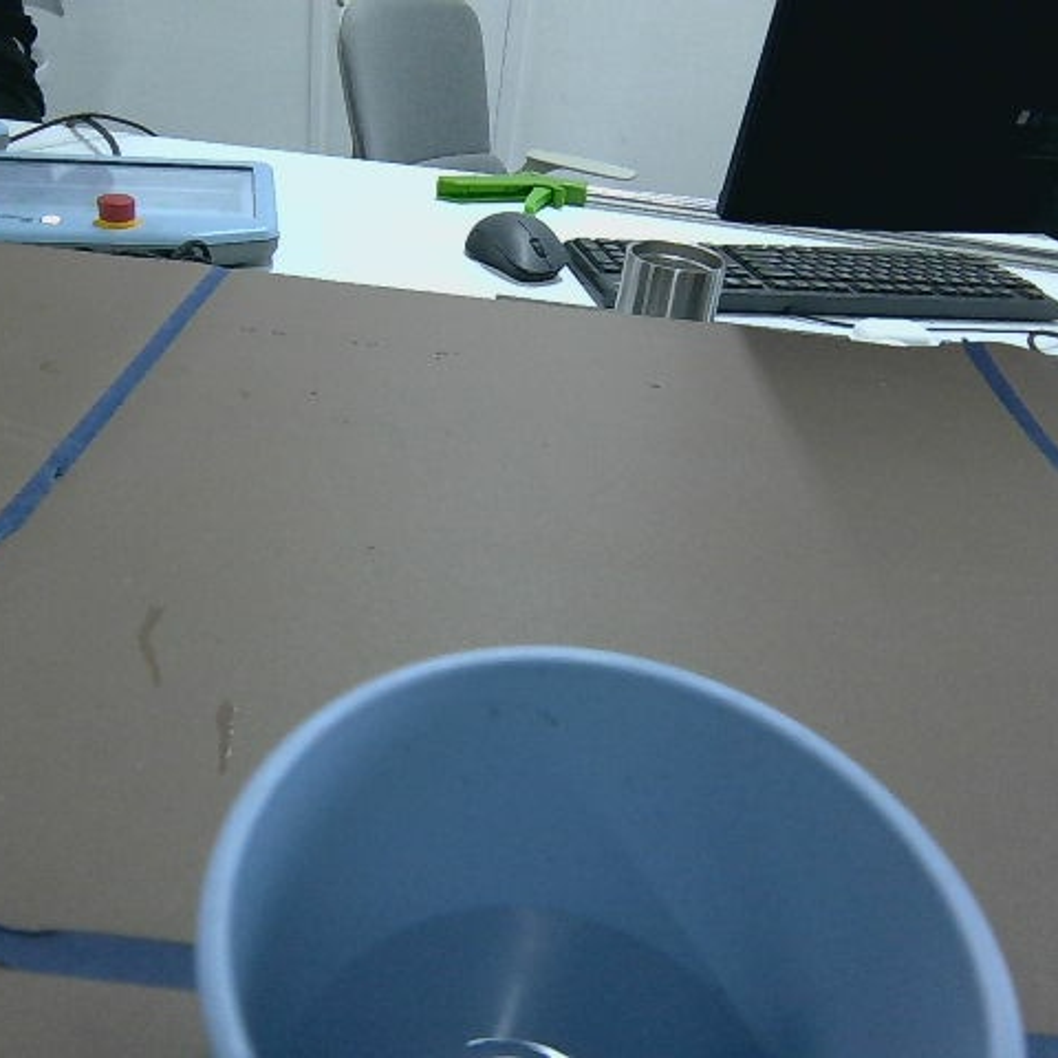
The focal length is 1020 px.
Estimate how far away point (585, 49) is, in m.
2.232
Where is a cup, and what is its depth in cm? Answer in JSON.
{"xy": [519, 849], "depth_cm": 14.8}
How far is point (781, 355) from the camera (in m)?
0.521
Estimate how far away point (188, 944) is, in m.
0.211
